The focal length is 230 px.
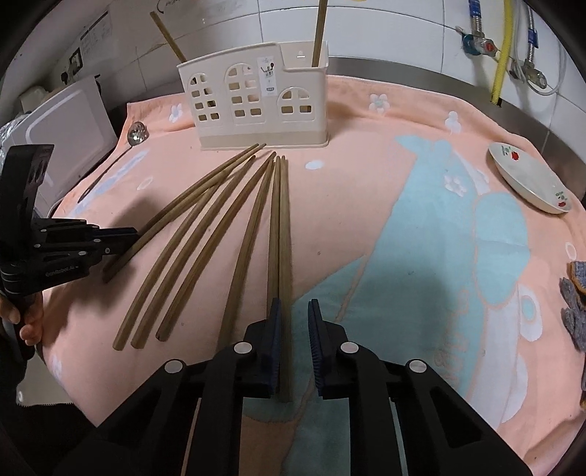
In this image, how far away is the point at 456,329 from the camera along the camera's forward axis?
11.3 centimetres

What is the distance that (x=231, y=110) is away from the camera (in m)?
0.24

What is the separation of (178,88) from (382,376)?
55.9cm

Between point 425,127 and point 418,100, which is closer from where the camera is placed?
point 418,100

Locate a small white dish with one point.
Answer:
[531, 183]

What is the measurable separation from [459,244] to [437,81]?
319 millimetres

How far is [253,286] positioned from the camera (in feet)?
0.49

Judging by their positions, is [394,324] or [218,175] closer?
[394,324]

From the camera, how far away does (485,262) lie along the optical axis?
14.0 cm

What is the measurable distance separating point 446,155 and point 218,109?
12.95 inches

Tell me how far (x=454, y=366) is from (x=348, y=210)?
14.9cm

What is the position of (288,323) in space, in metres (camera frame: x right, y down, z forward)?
(-0.002, 0.044, 0.130)

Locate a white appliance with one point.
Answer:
(62, 136)

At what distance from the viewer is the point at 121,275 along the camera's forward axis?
0.16 m

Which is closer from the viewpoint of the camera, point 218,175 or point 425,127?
point 218,175

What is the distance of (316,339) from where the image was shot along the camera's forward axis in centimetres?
9.0

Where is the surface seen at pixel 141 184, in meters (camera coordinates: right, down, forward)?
(-0.218, -0.094, 0.262)

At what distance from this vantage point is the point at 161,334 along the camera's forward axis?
4.99 inches

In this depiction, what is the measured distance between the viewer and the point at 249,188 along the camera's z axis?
0.21 metres
